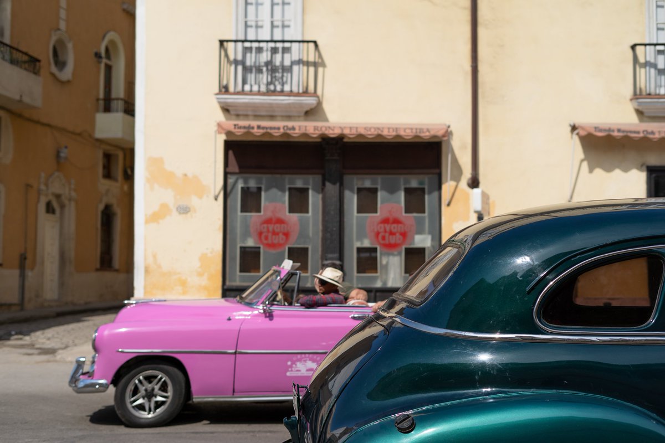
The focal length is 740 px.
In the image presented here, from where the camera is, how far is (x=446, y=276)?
283 centimetres

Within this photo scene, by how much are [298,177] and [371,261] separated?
1.99 m

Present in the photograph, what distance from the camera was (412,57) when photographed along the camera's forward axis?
13.3 metres

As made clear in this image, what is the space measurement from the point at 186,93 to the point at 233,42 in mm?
1228

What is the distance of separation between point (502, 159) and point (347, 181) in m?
2.82

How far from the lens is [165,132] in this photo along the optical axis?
13.2 meters

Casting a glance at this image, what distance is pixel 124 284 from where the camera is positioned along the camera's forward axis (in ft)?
84.5

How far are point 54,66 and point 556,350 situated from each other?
21444 mm

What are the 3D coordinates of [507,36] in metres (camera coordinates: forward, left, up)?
(13.33, -3.15, 3.33)

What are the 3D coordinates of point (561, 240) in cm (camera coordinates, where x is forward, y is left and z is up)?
(271, -84, -7)

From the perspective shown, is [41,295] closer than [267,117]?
No

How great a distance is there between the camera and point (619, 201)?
10.1 ft

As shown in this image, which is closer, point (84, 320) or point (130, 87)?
point (84, 320)

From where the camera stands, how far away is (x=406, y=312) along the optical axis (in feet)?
9.55

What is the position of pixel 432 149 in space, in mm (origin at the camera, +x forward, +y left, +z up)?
(13266, -1792, 1296)

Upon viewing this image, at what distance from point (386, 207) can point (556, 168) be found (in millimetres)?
3118

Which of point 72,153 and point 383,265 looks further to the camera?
point 72,153

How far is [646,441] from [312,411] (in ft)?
3.99

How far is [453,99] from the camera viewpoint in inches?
522

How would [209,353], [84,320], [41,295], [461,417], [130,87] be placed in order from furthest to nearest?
1. [130,87]
2. [41,295]
3. [84,320]
4. [209,353]
5. [461,417]

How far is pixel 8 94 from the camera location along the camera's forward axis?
59.8ft

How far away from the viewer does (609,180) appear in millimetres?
13180

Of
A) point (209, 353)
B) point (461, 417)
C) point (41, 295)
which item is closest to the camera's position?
point (461, 417)
